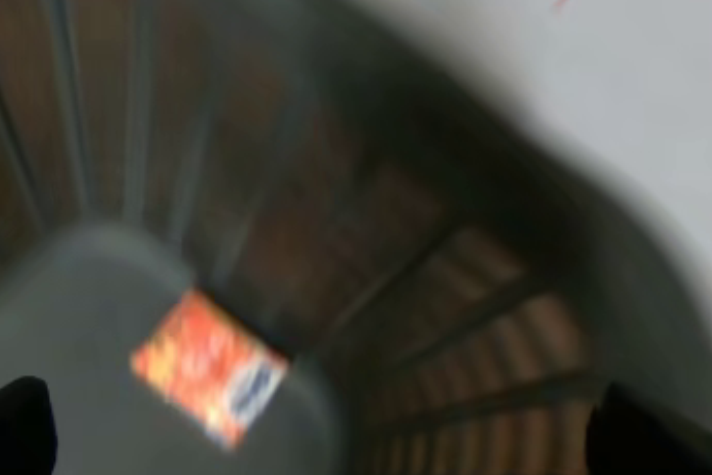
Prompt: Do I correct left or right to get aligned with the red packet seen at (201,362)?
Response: Left.

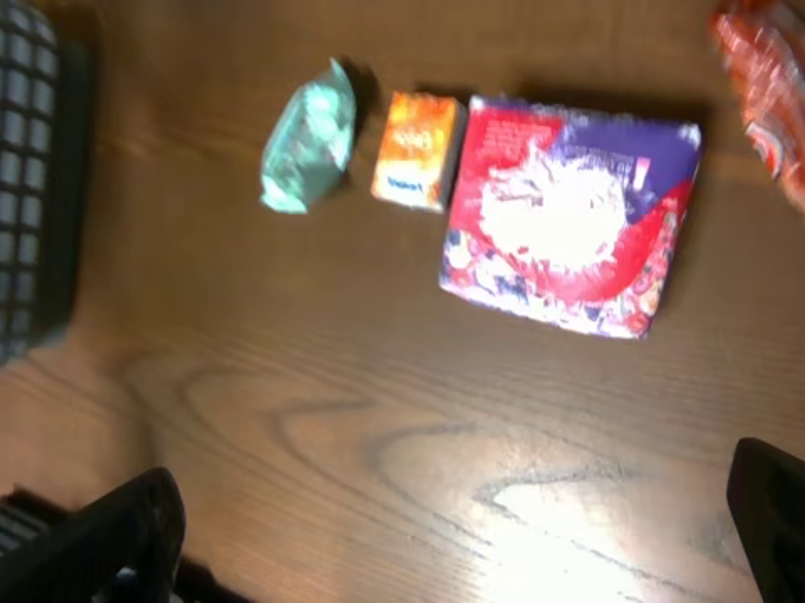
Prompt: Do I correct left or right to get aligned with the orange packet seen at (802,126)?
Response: Right.

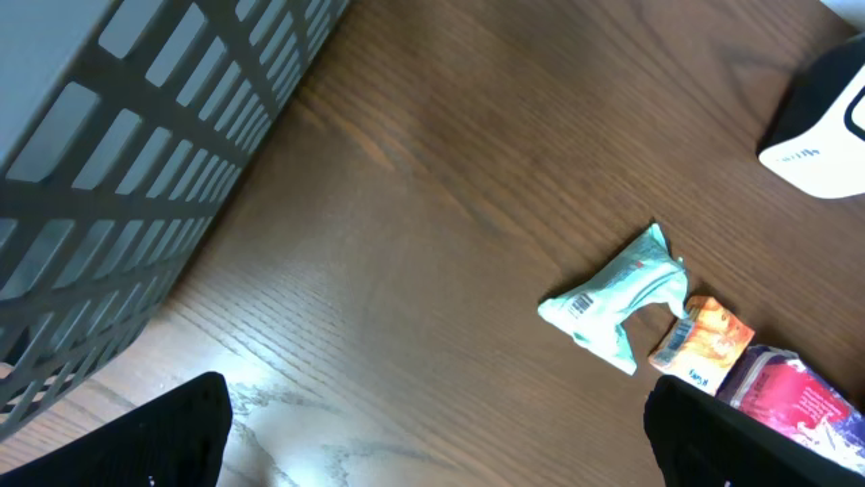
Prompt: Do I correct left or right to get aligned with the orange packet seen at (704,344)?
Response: Right.

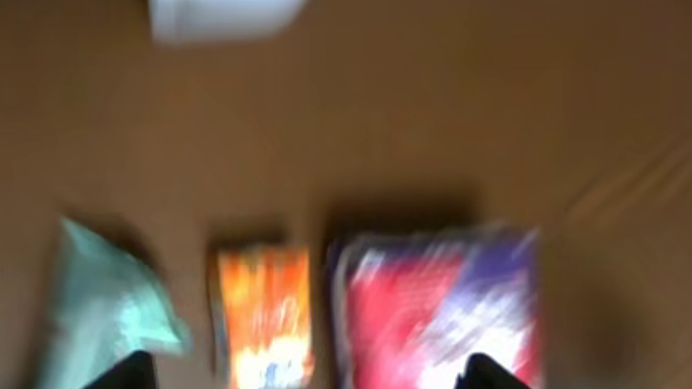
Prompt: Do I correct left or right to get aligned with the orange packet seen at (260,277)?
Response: Left.

